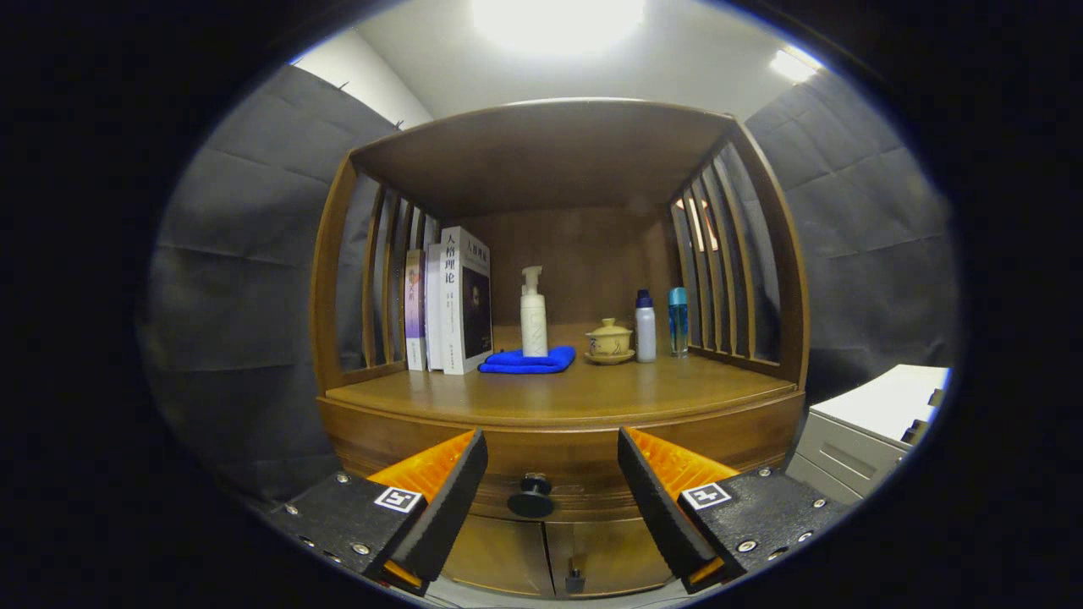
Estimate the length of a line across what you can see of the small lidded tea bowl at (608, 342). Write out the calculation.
Actual span ≈ 7.0 cm
Edges: (589, 341), (630, 341)
Apparent span = 630 - 589 = 41 px
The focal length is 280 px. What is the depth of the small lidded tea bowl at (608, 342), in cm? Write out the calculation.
Distance from the camera = focal length * actual span / apparent span = 280 * 7.0 / 41 = 47.8 cm
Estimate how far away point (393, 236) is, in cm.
40.5
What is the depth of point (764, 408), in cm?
18.4
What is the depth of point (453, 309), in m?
0.413
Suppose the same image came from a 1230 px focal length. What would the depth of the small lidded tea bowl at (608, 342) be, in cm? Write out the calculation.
Distance from the camera = focal length * actual span / apparent span = 1230 * 7.0 / 41 = 210.0 cm
